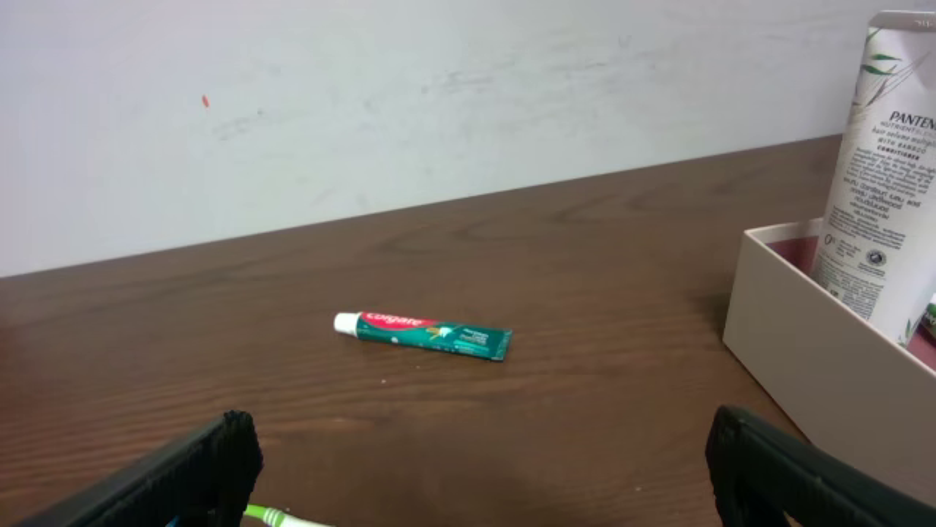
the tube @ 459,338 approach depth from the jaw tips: 9 inches
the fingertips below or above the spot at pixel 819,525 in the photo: above
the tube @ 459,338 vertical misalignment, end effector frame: down 6 inches
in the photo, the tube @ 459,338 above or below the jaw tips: above
